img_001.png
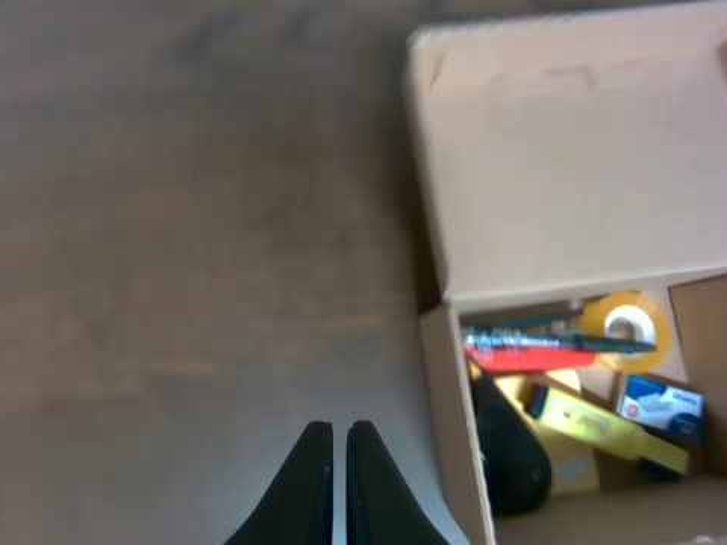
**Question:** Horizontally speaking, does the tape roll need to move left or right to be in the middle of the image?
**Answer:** left

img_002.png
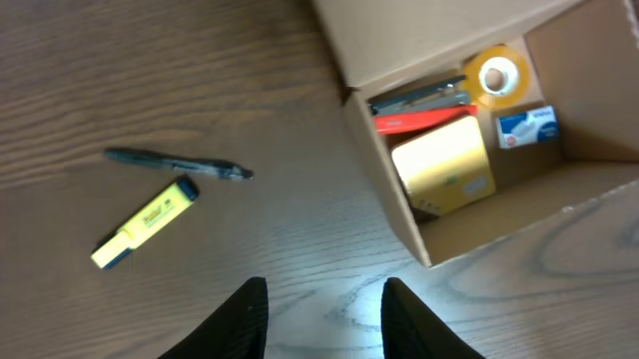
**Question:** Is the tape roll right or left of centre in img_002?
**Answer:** right

